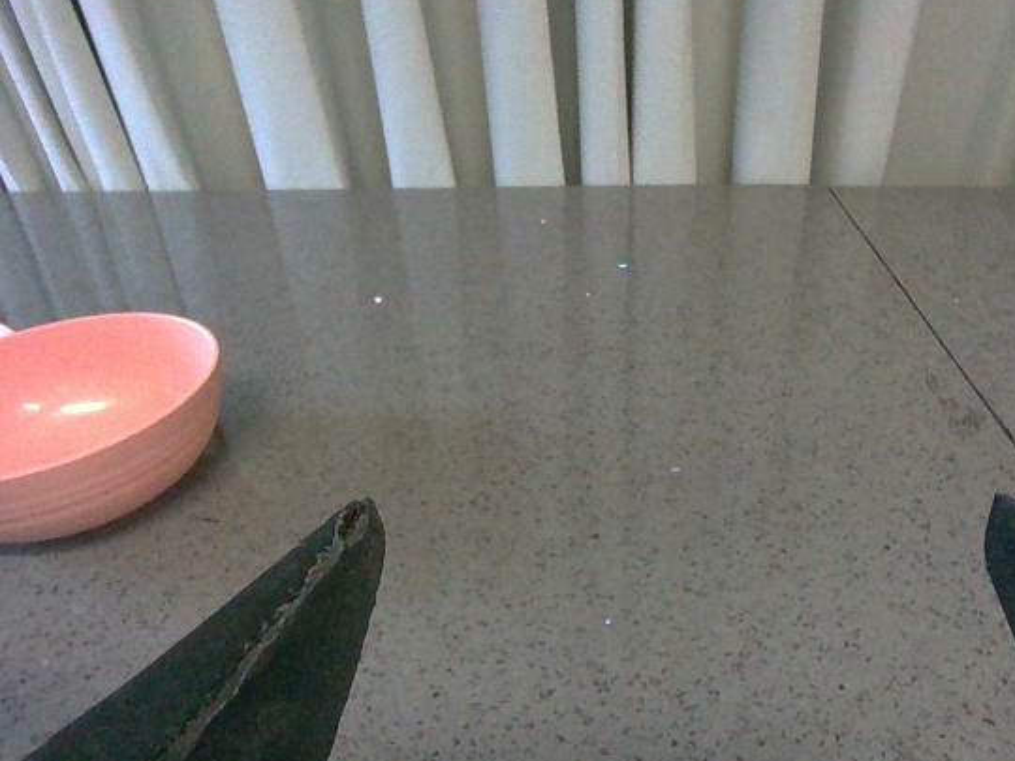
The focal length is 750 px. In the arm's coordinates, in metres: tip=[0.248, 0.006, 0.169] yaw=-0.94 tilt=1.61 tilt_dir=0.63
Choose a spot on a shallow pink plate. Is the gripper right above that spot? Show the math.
Shallow pink plate: at (109, 399)
Spot straight below the gripper: below the picture
Gap right in the picture ≈ -0.275 m
Gap up in the picture ≈ 0.256 m
Picture right, in the arm's axes = (cos(yaw), sin(yaw)) = (cos(-0.94), sin(-0.94)) = (0.590, -0.808)
Picture up, in the arm's axes = (-sin(yaw), cos(yaw)) = (0.808, 0.590)
Move = gap right * picture right + gap up * picture up = -0.275 * (0.590, -0.808) + 0.256 * (0.808, 0.590) = (0.045, 0.373) m
New position = tip + move = (0.248, 0.006) + (0.045, 0.373) = (0.293, 0.379) m
Distance to move = sqrt(0.045^2 + 0.373^2) = 0.376 m
Lined up (within 0.02 m)? 0.376 >= 0.02, so no
